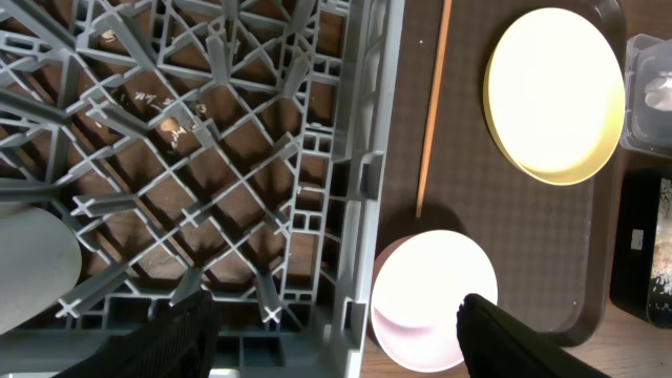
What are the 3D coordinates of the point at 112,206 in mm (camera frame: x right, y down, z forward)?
(-141, 10, 211)

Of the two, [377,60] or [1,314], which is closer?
[1,314]

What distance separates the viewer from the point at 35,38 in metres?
0.233

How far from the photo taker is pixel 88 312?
241 millimetres

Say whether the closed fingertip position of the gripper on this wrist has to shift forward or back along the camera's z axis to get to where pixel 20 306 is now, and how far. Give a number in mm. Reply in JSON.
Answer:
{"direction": "forward", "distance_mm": 69}

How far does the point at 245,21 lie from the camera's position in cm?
27.5

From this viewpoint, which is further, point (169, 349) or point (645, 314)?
point (645, 314)

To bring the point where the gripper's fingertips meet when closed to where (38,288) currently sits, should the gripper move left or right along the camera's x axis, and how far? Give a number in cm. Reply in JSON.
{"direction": "left", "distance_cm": 15.3}

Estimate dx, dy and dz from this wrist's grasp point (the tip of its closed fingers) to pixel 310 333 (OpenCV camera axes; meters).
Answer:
(-0.023, 0.084, 0.184)

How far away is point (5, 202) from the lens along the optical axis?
0.206 meters

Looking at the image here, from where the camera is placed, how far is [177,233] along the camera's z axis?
269 millimetres

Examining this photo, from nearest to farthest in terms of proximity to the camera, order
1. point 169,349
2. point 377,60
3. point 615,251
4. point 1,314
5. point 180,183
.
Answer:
1. point 169,349
2. point 1,314
3. point 377,60
4. point 180,183
5. point 615,251

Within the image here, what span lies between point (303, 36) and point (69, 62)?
17.2cm

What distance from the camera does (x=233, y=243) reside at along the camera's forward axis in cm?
26.9

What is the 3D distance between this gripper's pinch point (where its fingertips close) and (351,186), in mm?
155

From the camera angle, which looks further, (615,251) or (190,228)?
(615,251)

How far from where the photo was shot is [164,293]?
10.27 inches

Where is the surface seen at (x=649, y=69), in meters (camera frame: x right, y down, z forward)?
(0.372, -0.144, 0.405)

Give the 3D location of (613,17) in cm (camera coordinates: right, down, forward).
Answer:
(32.2, -20.2, 39.5)

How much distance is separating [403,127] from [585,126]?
226 millimetres

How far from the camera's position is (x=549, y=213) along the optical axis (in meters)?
0.374

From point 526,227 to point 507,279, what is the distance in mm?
60

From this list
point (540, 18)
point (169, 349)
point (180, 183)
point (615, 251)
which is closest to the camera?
point (169, 349)

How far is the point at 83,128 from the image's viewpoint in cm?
25.2

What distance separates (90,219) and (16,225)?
0.185ft

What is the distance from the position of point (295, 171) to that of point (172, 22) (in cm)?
14.8

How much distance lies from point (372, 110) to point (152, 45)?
17.7cm
